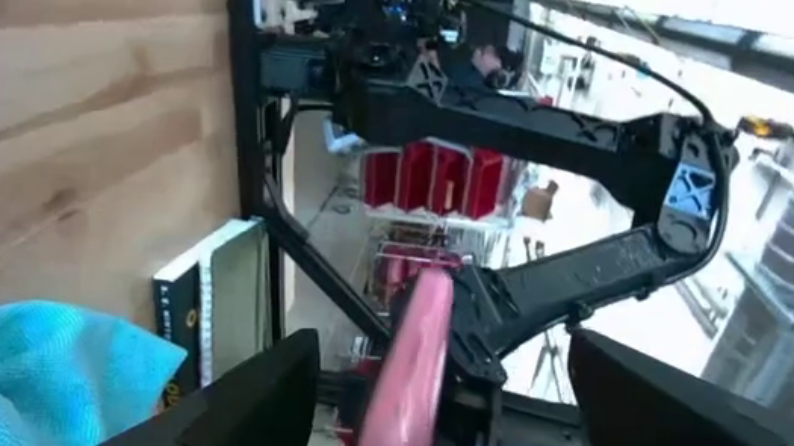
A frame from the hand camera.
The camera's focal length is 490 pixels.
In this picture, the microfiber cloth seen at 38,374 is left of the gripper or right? left
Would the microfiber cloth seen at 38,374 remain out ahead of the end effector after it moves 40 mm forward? Yes.
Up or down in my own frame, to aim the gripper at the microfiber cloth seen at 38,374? Down.
